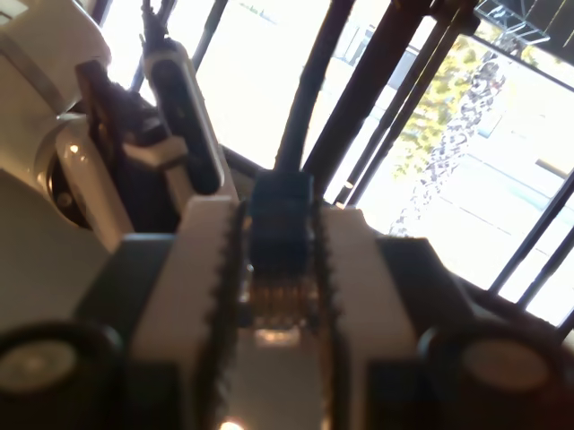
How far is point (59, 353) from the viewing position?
69 mm

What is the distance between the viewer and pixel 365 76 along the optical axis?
110.89 inches

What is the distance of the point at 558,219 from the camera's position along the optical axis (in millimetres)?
3352

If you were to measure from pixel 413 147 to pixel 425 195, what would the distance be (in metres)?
0.33

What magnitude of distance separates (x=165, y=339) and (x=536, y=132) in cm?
352.4

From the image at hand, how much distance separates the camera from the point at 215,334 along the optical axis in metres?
0.08

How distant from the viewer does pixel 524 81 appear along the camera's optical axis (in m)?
3.14

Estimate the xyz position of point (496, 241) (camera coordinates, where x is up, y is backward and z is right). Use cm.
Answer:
(-14.5, -349.1, 134.4)

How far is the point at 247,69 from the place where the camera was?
11.747 feet

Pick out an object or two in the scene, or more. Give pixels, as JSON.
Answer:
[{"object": "cable", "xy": [305, 99]}, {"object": "clear plug", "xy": [280, 296]}]

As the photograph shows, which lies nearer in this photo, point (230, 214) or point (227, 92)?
point (230, 214)

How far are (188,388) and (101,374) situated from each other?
11 mm

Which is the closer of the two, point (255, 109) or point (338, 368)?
point (338, 368)

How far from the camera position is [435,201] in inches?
137.86

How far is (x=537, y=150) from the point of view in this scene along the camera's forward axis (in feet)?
10.70

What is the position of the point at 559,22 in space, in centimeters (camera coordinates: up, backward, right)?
(108.5, -304.6, 152.0)

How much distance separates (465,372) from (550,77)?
3.52 meters

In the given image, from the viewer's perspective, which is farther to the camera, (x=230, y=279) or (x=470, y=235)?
(x=470, y=235)
